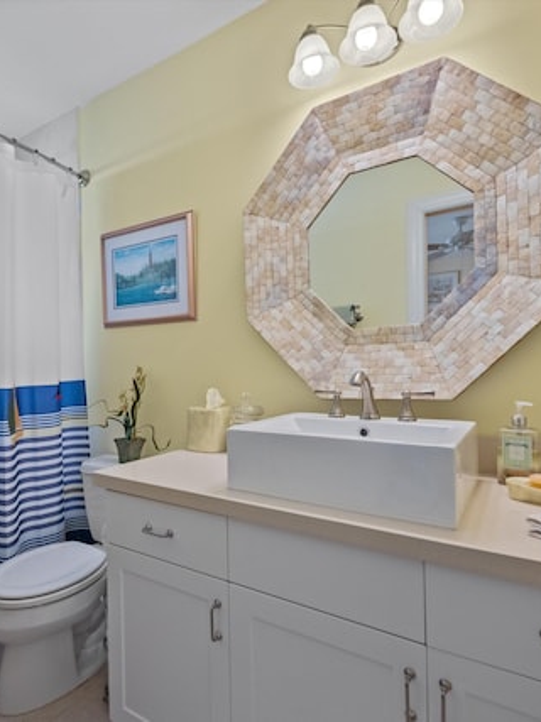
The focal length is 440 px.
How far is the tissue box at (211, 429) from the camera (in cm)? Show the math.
Opposite edges: (208, 408), (208, 452)
Physical span ≈ 16.5 cm
Apparent span = 452 − 408 = 44 px
Distance = focal length × physical span / apparent span = 440 × 16.5 / 44 = 165.0 cm
